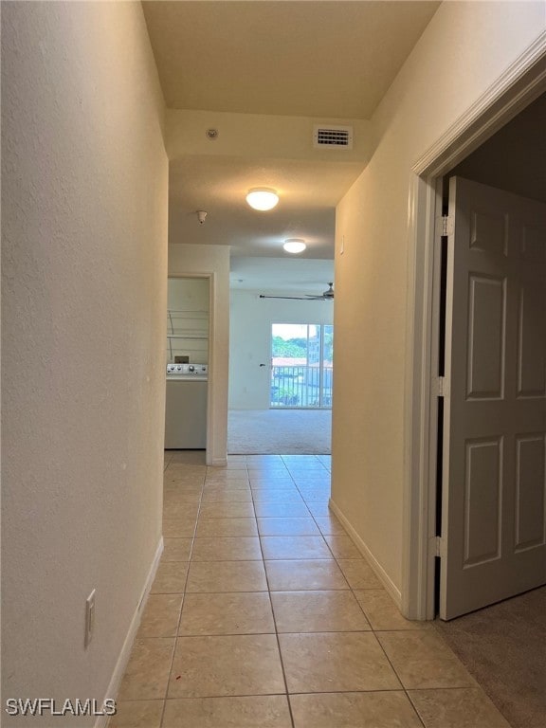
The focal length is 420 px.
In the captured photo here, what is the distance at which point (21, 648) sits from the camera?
2.54 ft

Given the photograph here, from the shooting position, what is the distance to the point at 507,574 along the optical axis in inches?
80.9

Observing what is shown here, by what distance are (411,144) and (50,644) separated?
2.17m

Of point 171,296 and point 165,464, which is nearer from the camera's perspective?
point 165,464

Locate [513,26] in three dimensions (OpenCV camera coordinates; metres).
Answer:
(0.68, -0.96, 1.21)

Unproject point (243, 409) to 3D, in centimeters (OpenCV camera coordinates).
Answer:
(-65, 99, 930)

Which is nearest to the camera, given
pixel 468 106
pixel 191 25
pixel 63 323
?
pixel 63 323

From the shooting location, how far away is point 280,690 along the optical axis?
1472 millimetres

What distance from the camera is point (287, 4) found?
5.42 feet

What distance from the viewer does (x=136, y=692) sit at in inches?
56.8

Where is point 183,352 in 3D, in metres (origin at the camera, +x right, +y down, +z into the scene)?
(-1.28, -0.17, 6.05)

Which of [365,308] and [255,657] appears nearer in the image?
[255,657]

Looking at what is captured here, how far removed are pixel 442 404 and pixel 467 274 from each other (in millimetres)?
585

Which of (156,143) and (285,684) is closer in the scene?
(285,684)

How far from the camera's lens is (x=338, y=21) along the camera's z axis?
1.73m

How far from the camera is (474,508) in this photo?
6.31 feet

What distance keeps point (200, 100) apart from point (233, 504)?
9.05 feet

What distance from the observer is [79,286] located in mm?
1033

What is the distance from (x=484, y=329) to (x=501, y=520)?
0.91 m

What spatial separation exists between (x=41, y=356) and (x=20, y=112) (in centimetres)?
43

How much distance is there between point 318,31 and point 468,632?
2.62 meters

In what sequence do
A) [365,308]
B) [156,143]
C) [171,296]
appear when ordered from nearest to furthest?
[156,143] < [365,308] < [171,296]

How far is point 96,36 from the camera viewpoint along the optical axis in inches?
44.4
